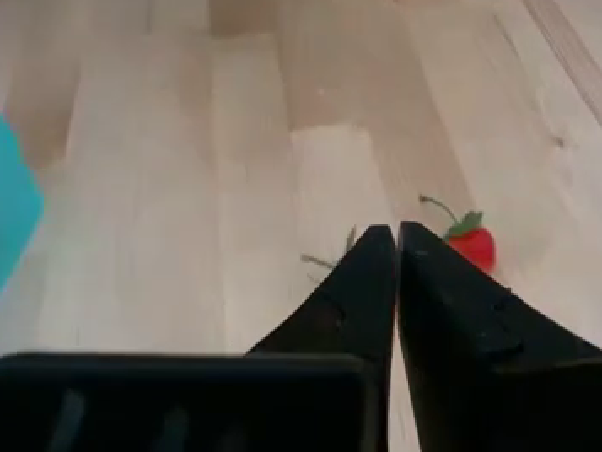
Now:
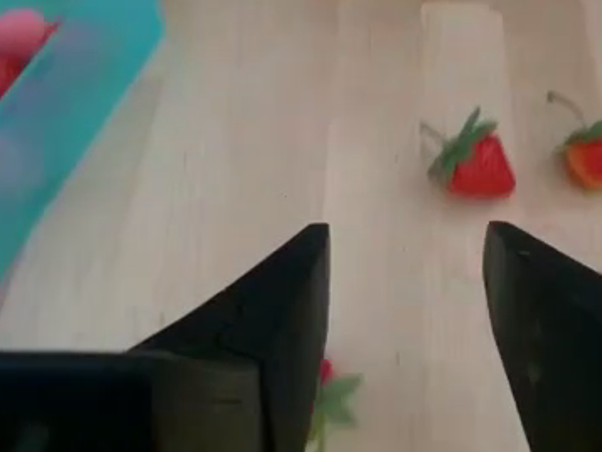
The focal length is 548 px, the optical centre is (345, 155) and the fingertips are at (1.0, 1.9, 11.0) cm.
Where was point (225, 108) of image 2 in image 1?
[114, 269]
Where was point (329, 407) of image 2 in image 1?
out of view
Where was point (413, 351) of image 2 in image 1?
out of view
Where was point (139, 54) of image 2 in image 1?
[20, 234]
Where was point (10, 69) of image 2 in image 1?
out of view
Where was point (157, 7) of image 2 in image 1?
[34, 182]
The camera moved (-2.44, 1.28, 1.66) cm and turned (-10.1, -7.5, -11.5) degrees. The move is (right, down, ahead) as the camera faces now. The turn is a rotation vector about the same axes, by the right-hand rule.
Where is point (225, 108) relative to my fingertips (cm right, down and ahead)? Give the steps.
Match in image 1: (114, 269)
Lens distortion: small
Without the rotation = (114, 269) rotated by (10.1, 7.5, 11.5) degrees = (189, 130)
Parallax in x = 189 − 225 = -36 px
Pixels from centre = 189 − 345 = -156 px
Depth = (focal length × move right − pixels from centre × move ahead) / parallax = (548 × (-2.44) − (-156) × 1.66) / (-36) = (-1337.12 − (-258.96)) / (-36) = -1078.16 / (-36) = 29.9 cm
Right of the camera = (x − centre x) × depth / focal length = (225 − 345) × 29.9 / 548 = -6.5 cm
Down from the camera = (y − centre y) × depth / focal length = (108 − 155) × 29.9 / 548 = -2.6 cm
From the fingertips = (right, down, depth) − fingertips = (-6.5, -2.6, 29.9) − (1.0, 1.9, 11.0) = (-7.5, -4.5, 18.9) cm
Would closing now pinch that exact spot? no
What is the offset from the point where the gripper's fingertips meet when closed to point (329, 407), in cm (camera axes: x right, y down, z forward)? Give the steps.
Match in image 1: out of view, so can't triangulate
Depth by eye ≈ 20.8 cm
Right of the camera = (x − centre x) × depth / focal length = (329 − 345) × 20.8 / 548 = -0.6 cm
Down from the camera = (y − centre y) × depth / focal length = (407 − 155) × 20.8 / 548 = 9.6 cm
From the fingertips = (right, down, depth) − fingertips = (-0.6, 9.6, 20.8) − (1.0, 1.9, 11.0) = (-1.6, 7.7, 9.8) cm
Would closing now pinch that exact spot? no
